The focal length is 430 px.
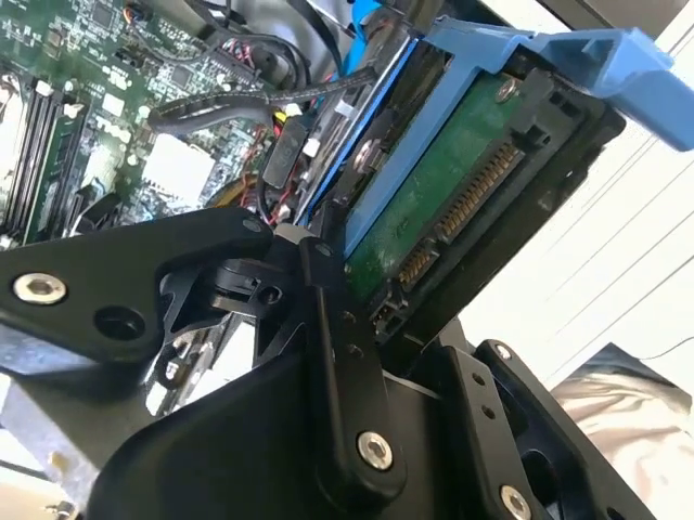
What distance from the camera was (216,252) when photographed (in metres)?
0.094

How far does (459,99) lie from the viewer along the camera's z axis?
11.1cm

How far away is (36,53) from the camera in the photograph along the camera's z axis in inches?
11.82

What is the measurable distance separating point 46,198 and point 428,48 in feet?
1.063

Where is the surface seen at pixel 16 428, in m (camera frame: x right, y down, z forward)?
(-0.049, 0.025, 0.063)

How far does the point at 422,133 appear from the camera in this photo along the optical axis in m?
0.120

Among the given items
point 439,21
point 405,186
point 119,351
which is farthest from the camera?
point 439,21

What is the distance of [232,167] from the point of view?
337mm

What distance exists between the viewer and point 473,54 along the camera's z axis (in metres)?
0.111

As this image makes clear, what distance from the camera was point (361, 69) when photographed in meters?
0.204

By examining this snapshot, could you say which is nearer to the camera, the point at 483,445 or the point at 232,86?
the point at 483,445

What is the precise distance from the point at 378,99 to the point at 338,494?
156 mm

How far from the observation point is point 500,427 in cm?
8.5

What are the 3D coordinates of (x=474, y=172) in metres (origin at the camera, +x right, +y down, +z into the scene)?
(0.029, -0.019, 0.095)

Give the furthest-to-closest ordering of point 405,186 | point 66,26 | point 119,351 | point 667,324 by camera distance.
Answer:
point 667,324
point 66,26
point 405,186
point 119,351

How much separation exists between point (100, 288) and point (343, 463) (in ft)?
0.156

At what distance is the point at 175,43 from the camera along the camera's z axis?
0.966 ft

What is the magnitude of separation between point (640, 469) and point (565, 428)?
756 millimetres

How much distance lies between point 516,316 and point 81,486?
0.419m

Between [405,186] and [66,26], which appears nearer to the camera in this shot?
[405,186]

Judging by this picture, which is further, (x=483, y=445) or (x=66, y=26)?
(x=66, y=26)

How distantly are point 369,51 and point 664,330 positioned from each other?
581 millimetres

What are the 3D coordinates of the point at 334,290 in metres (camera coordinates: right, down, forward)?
(-0.003, 0.008, 0.099)
